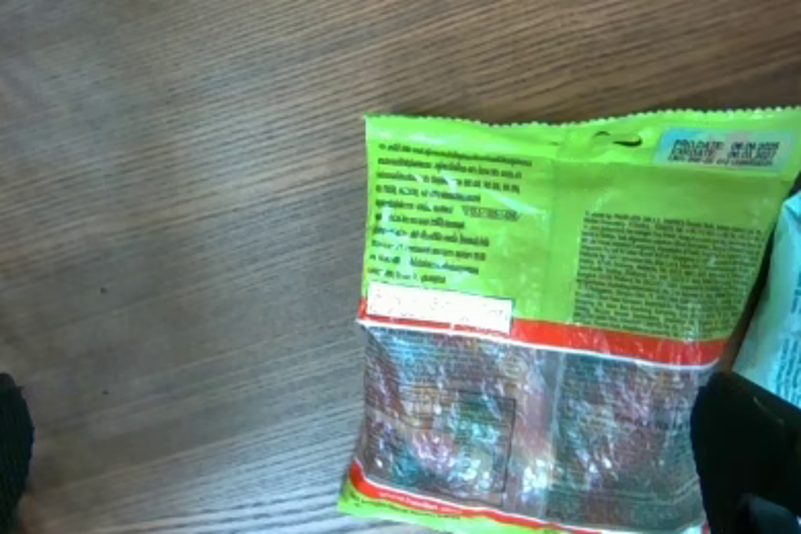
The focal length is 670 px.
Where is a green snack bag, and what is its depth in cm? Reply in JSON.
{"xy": [565, 235], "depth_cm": 22.0}
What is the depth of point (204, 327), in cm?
27.3
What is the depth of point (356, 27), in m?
0.250
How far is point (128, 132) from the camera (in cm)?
26.8
